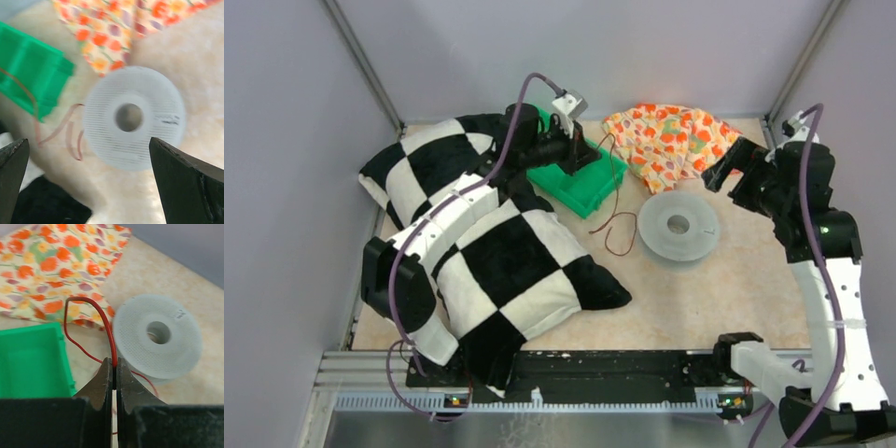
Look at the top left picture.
The distance separating the spool at (101,116) and the spot at (87,213) is roughly 20.7 centimeters.
The vector from the spot at (210,199) to the spot at (138,101) has a length of 31.2 centimeters.
The spool at (101,116) has a depth from the camera of 40.7 centimeters.
Out of the spot at (42,15) and the spot at (162,157), closest to the camera is the spot at (162,157).
The actual distance between the spot at (42,15) and the spot at (32,35) is close to 6.4 centimeters.
The image puts the spot at (87,213) at a depth of 41.7 centimeters.
Along the camera's viewing axis, the spot at (138,101) is 38.3 centimeters out.
